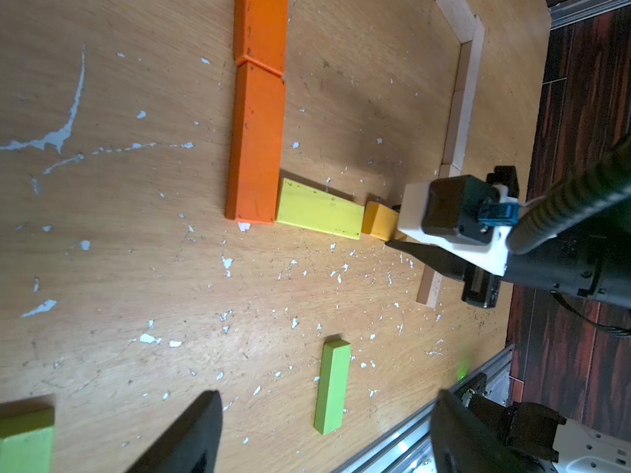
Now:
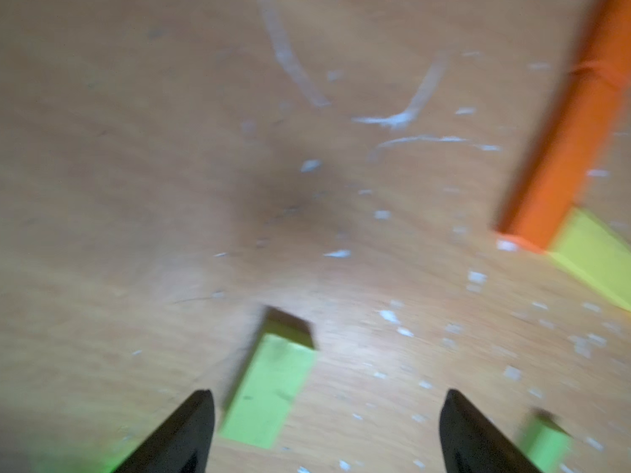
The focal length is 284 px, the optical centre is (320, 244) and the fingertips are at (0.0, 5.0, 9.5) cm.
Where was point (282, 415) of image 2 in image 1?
out of view
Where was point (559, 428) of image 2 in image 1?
[344, 341]
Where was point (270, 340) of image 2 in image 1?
out of view
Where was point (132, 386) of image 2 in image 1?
out of view
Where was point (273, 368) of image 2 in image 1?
out of view
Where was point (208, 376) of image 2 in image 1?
out of view
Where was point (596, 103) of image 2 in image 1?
[263, 90]
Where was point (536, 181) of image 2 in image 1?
[241, 166]
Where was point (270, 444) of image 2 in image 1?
out of view
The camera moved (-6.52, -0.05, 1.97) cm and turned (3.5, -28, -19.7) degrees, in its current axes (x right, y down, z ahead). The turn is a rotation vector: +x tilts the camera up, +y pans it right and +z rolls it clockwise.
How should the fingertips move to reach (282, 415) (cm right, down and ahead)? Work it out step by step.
Match in image 1: out of view, so can't triangulate
Depth by eye ≈ 15.2 cm
Right of the camera ≈ -2.0 cm
Down from the camera ≈ 8.6 cm
Offset = (right, down, depth) - fingertips = (-2.0, 8.6, 15.2) - (0.0, 5.0, 9.5) = (-2.0, 3.6, 5.7) cm
Between the fingers? no
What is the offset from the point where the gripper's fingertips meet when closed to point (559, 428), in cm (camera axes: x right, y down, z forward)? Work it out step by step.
Match in image 1: (344, 341)
Lens distortion: small
Without the rotation = (344, 341) rotated by (-3.5, 28, 19.7) degrees = (455, 406)
Shift in x = 455 - 559 = -104 px
Pixels from centre = 455 - 320 = 135 px
Depth = (focal length · move right - pixels from centre · move ahead) / shift = (284 · (-6.52) - 135 · 1.97) / (-104) = (-1851.68 - 265.95) / (-104) = -2117.63 / (-104) = 20.4 cm
Right of the camera ≈ 17.2 cm
Down from the camera ≈ 12.4 cm
Offset = (right, down, depth) - fingertips = (17.2, 12.4, 20.4) - (0.0, 5.0, 9.5) = (17.2, 7.4, 10.9) cm
Between the fingers? no
